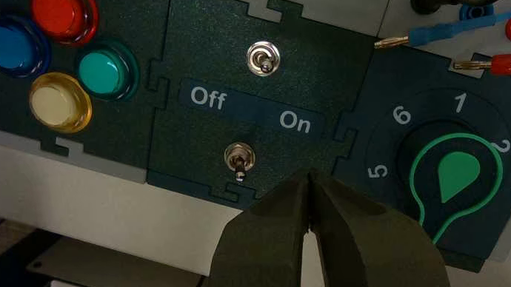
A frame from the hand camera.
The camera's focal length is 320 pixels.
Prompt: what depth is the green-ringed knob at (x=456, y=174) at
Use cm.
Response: The green-ringed knob at (x=456, y=174) sits about 14.1 cm away.

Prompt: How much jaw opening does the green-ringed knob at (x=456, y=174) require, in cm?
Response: Around 4.1 cm, I'd say.

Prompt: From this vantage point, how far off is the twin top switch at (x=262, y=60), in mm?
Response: 153 mm, roughly.

